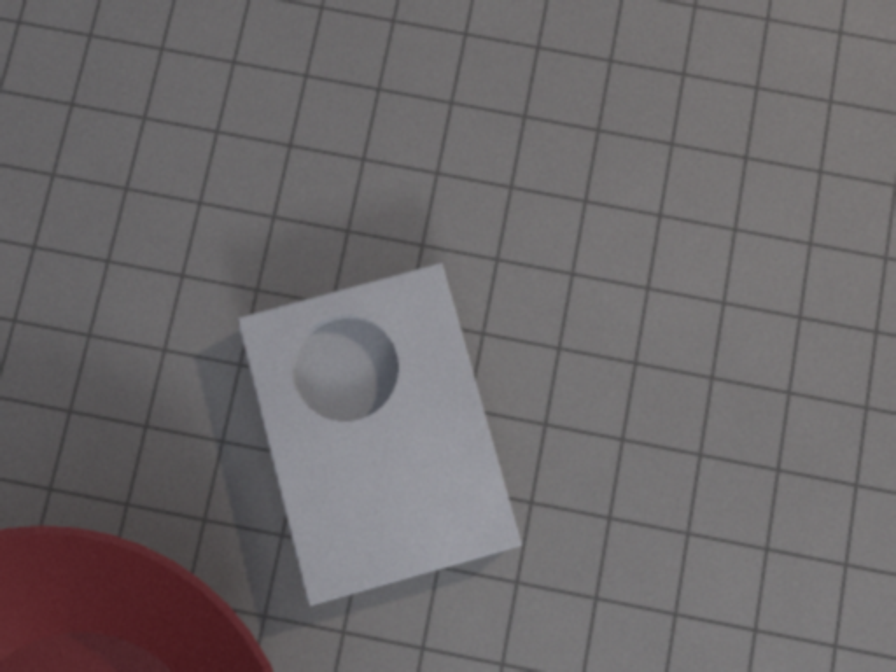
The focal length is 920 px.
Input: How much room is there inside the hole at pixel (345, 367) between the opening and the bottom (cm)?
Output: 0.7 centimetres
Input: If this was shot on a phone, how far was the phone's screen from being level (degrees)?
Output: 8 degrees
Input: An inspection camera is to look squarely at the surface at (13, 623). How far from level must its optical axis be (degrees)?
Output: 46 degrees
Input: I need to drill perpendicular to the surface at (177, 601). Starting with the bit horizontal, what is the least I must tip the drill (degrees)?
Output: 45 degrees
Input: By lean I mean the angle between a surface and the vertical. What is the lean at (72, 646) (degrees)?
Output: 90 degrees
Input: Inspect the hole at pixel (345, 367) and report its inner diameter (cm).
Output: 3.1 centimetres
